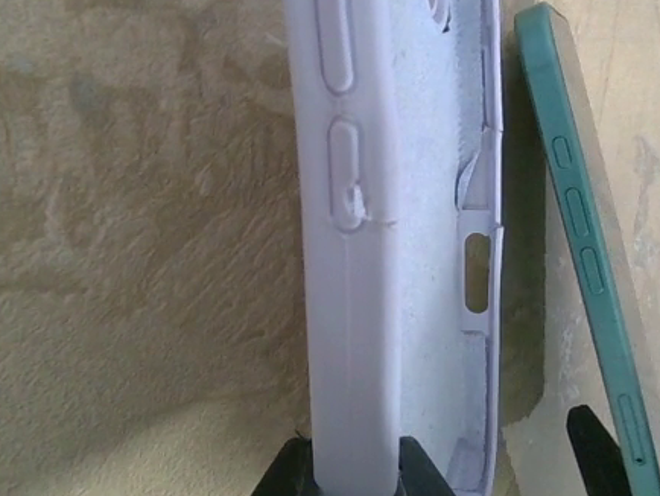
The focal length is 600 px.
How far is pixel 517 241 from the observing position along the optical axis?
0.182 meters

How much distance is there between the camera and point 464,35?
0.400ft

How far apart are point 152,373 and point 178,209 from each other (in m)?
0.029

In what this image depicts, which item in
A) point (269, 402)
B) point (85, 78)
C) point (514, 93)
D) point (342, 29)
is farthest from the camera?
point (514, 93)

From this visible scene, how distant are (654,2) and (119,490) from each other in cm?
27.7

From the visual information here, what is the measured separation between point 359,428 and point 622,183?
8.10 inches

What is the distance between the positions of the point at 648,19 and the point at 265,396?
0.237m

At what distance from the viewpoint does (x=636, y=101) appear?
243mm

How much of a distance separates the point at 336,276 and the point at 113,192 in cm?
4.6

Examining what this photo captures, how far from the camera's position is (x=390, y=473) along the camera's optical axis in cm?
7.5

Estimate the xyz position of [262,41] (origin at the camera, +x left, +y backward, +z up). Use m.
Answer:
(0.013, -0.115, 0.040)

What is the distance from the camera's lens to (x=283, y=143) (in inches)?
4.69

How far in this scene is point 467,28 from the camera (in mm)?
122

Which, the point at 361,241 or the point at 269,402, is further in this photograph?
the point at 269,402

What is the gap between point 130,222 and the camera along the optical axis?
98mm

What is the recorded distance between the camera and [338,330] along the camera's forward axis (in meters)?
0.071

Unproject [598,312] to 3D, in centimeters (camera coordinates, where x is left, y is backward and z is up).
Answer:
(-6.9, -15.0, -1.7)

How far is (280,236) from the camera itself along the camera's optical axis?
0.119 metres

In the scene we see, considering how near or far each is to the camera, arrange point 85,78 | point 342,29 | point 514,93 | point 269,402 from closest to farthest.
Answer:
point 342,29, point 85,78, point 269,402, point 514,93

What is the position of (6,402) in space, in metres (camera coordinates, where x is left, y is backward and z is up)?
(0.047, -0.086, -0.022)

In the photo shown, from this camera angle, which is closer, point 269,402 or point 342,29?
point 342,29

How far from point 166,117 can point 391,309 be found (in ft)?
0.183

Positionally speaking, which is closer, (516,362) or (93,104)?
(93,104)
